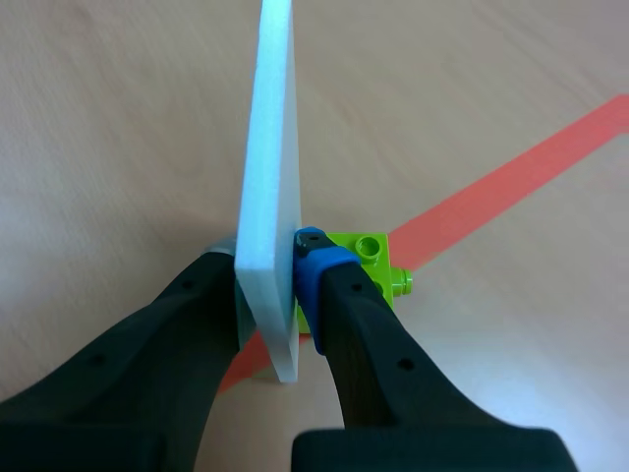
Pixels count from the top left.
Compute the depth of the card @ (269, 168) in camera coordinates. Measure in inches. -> 2.9 inches.
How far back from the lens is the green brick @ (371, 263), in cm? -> 13.6 centimetres.
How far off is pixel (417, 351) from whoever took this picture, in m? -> 0.066 metres.
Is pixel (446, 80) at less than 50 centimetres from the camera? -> Yes.
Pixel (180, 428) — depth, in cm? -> 7.6 centimetres.
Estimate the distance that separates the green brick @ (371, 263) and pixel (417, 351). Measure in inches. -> 2.8 inches.
